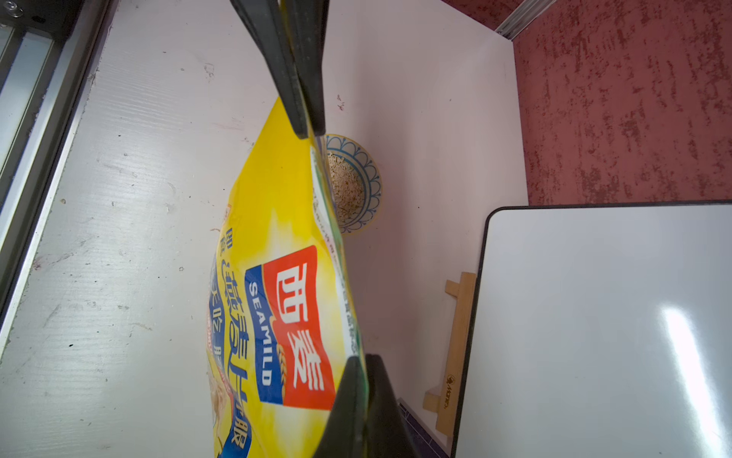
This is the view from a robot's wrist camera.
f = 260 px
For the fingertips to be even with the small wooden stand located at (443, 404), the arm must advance 13.1 centimeters.
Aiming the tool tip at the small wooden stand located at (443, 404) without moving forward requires 10.1 centimeters to the right and 24.3 centimeters down.
